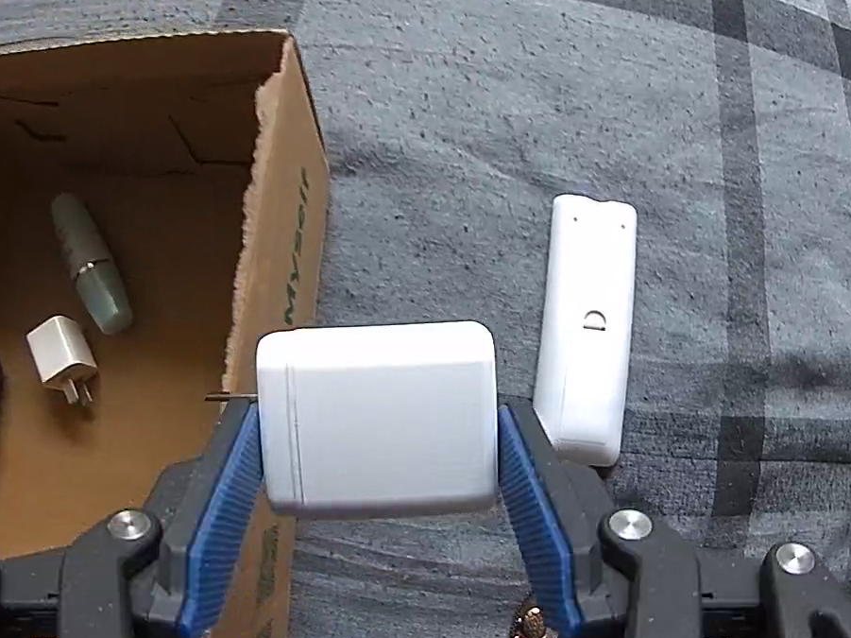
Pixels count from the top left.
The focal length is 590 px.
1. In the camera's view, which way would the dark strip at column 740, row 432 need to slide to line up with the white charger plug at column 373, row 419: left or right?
left
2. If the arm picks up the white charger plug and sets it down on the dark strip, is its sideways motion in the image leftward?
no
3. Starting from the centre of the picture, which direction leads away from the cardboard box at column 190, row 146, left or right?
right
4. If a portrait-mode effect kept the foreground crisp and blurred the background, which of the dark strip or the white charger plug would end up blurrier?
the dark strip
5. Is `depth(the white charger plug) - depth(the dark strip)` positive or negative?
negative
